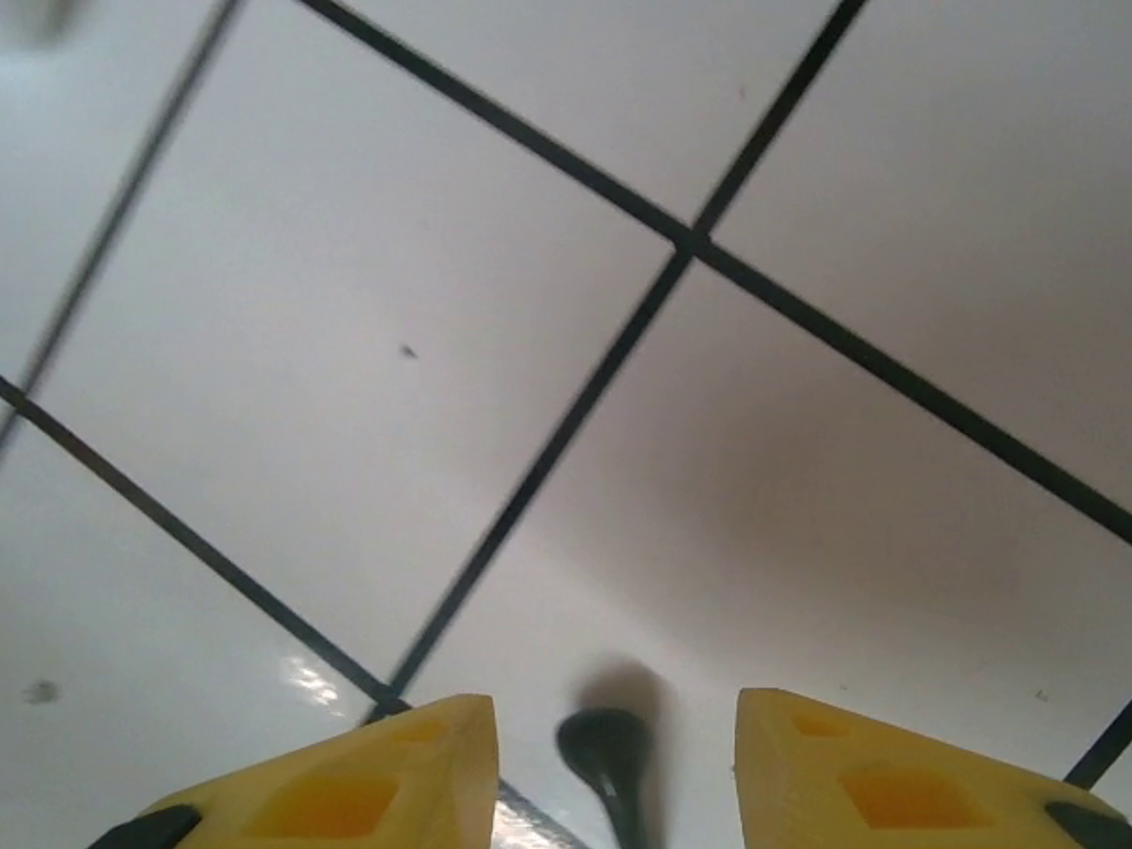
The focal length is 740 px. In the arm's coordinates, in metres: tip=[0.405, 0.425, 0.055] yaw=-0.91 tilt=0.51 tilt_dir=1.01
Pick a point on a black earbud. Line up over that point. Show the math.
Black earbud: pixel (606, 744)
Spot straight below the gripper: (653, 658)
Error right in the image ≈ -0.008 m
Error up in the image ≈ -0.013 m
Image right, in the arm's axes = (cos(yaw), sin(yaw)) = (cos(-0.91), sin(-0.91)) = (0.614, -0.790)
Image up, in the arm's axes = (-sin(yaw), cos(yaw)) = (0.790, 0.614)
Move = error right · image right + error up · image up = -0.008 · (0.614, -0.790) + (-0.013) · (0.790, 0.614) = (-0.015, -0.002) m
Goal = tip + move = (0.405, 0.425) + (-0.015, -0.002) = (0.390, 0.423) m
Distance to move = √((-0.015)² + (-0.002)²) = 0.015 m
Lined up before moving (within 0.02 m)? 0.015 < 0.02, so yes
